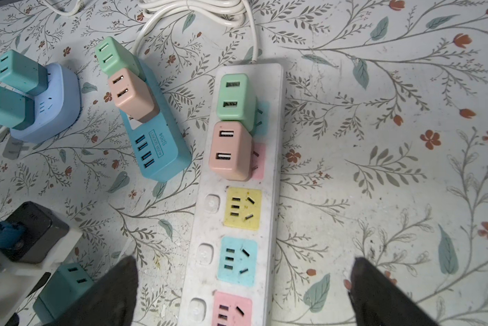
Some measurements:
Would sliding the white power strip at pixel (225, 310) leftward in the image start closing the horizontal gap to the blue USB block at pixel (57, 103)?
Answer:
yes
In the camera's view, which way, right or left, should the dark teal plug at pixel (8, 109) be pushed to move it toward the gripper?
Answer:
right
Cropping in from just one edge, from which edge, top or bottom, would the white power strip survive longer than the blue USB block at pixel (57, 103)?
Answer:
top
Which direction, as seen by the camera, would carry the dark teal plug at pixel (8, 109) away from the pink plug at pixel (132, 93) rather than toward it: left or right?
Answer:
left
Counting the pink plug at pixel (132, 93) and the white power strip, how many lie further right in the image than the white power strip: none or one?
Answer:
none
